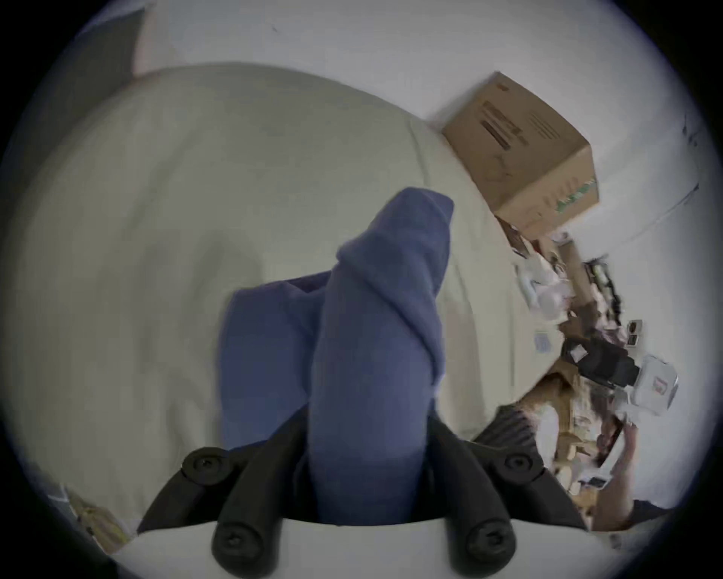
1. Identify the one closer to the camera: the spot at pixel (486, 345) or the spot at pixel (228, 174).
the spot at pixel (228, 174)
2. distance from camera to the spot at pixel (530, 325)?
53.0 centimeters
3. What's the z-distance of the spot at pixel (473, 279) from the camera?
41.4 centimeters
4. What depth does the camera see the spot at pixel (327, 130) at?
36.9 centimeters
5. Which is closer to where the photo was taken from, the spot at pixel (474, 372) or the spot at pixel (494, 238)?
the spot at pixel (474, 372)
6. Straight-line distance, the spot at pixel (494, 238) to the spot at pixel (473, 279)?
32.2 centimeters
